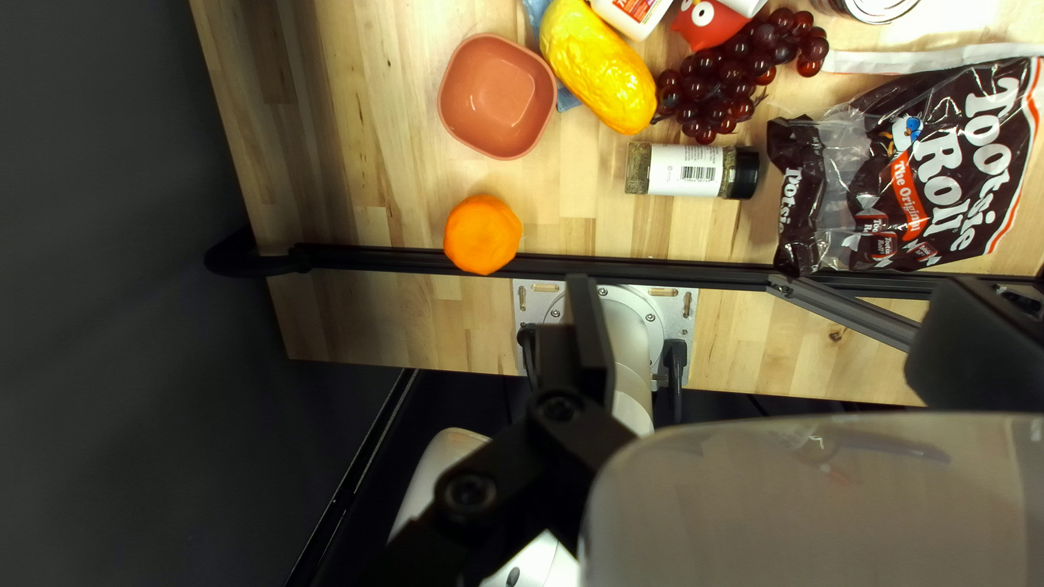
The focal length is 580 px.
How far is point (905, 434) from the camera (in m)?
0.076
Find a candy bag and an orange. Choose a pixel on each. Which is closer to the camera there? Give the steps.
Candy bag: at (924, 174), depth ≈ 44.5 cm
Orange: at (483, 233), depth ≈ 51.9 cm
Compare the depths: 44.5 < 51.9
Closer: candy bag
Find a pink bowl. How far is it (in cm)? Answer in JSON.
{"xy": [498, 98], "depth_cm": 50.2}
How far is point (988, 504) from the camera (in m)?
0.066
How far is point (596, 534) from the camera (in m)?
0.069
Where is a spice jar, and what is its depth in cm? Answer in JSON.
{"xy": [685, 172], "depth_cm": 47.3}
